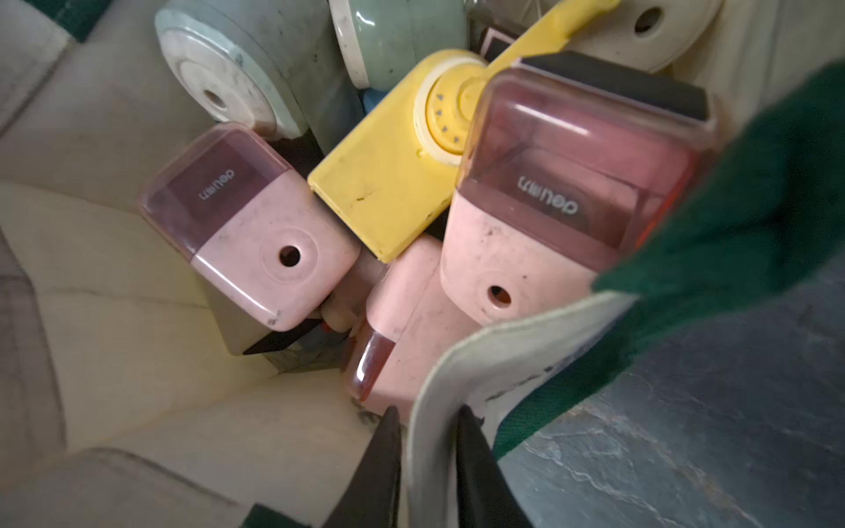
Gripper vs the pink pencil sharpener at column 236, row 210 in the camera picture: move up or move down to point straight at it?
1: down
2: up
2
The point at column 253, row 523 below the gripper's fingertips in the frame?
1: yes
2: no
1
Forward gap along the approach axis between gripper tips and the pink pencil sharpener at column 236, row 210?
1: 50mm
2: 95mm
1
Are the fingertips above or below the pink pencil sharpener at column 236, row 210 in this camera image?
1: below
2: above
1
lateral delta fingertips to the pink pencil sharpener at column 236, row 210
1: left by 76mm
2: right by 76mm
1
